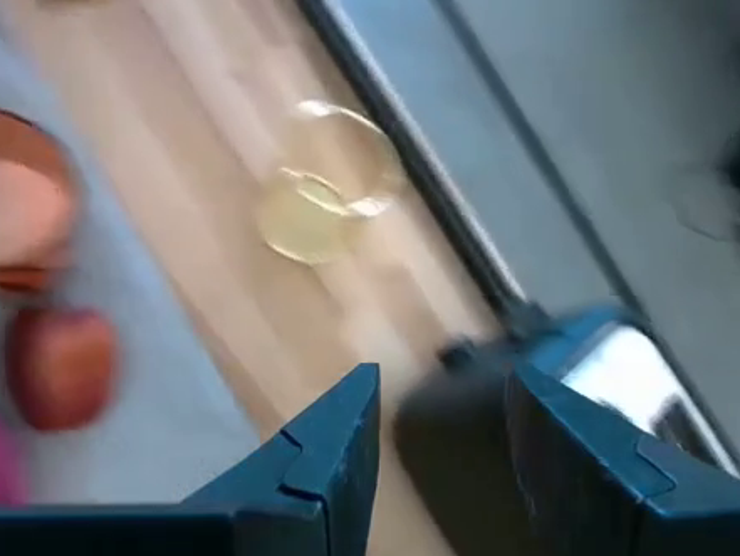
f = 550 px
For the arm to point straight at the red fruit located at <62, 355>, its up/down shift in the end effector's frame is 8.0 cm down.
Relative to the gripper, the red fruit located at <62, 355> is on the left.
